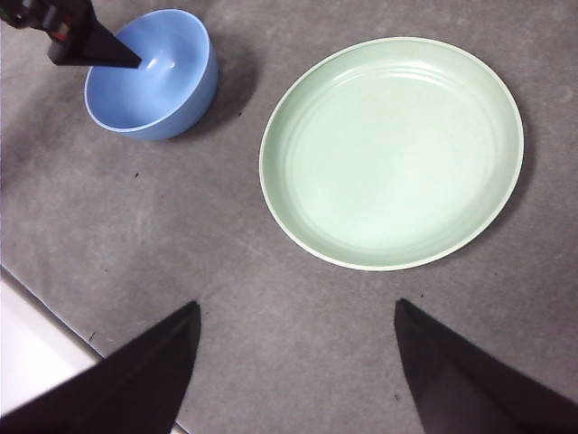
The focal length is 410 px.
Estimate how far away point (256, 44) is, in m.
0.427
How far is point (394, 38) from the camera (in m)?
0.350
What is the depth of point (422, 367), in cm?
10.0
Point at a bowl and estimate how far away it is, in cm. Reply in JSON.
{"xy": [154, 76], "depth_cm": 43.8}
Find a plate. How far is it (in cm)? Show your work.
Position in the image: (393, 149)
Endpoints: (260, 154), (523, 154)
Size in the image = 523 − 260 = 263 px
Real size ≈ 20.0 cm
Depth = focal length × real size ÷ size in the image = 410 × 20.0 ÷ 263 = 31.2 cm
